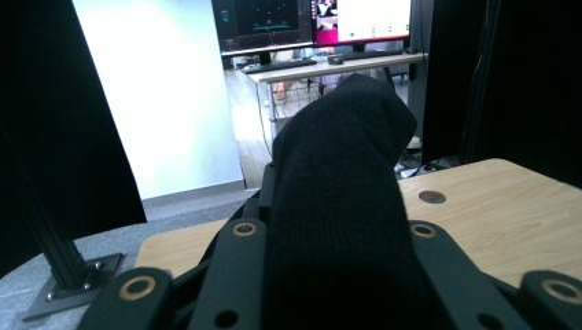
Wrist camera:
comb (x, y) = Comb not visible.
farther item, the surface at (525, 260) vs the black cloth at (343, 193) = surface at (525, 260)
